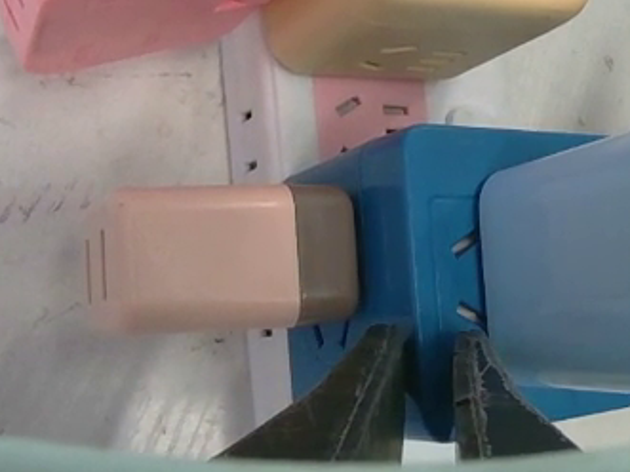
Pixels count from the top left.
What's the distance from my viewpoint to the point at (246, 457)?
A: 90 mm B: 41 mm
A: 90 mm
Could you work out the distance between the point at (539, 84) and the point at (10, 276)?
A: 180 mm B: 264 mm
A: 180 mm
depth of the point at (354, 18)
A: 168 mm B: 324 mm
A: 168 mm
Please verify whether the lens is less than 160 mm from the point at (61, 349).
A: Yes B: No
B: No
depth of the point at (288, 42)
A: 350 mm B: 193 mm
B: 193 mm
Estimate how far from the lens the point at (10, 276) is.
A: 88 mm B: 203 mm C: 58 mm D: 133 mm
B: 203 mm
The point at (244, 33) — depth?
A: 395 mm B: 211 mm
B: 211 mm
Depth of the point at (539, 84) from the viewer?
A: 284 mm B: 1189 mm C: 2433 mm D: 580 mm
A: 284 mm
